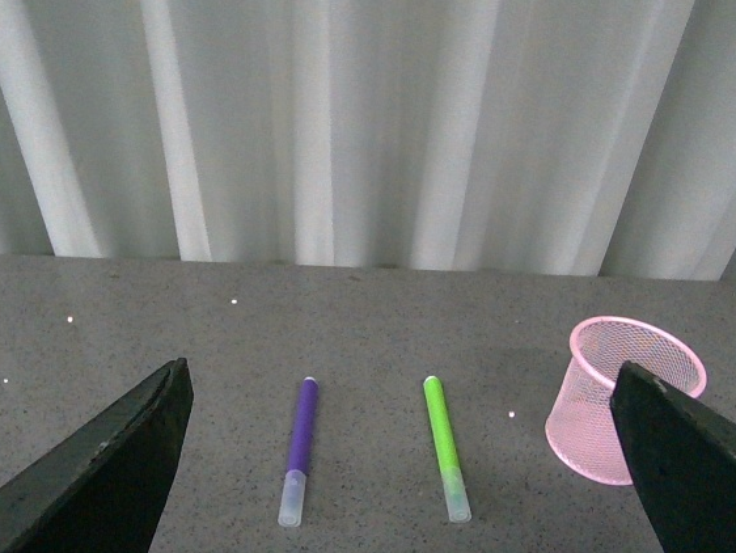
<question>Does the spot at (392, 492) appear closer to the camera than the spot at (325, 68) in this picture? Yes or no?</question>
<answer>yes</answer>
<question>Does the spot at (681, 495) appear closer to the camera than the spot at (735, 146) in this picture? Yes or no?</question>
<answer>yes</answer>
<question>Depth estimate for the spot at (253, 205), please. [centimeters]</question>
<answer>64.3</answer>
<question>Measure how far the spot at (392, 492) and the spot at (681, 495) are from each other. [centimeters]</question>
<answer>32.9</answer>
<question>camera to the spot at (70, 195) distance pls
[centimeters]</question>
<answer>58.3</answer>
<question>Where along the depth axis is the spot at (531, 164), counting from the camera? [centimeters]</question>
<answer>63.2</answer>
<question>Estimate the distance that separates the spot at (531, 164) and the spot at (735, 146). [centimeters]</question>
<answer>20.9</answer>
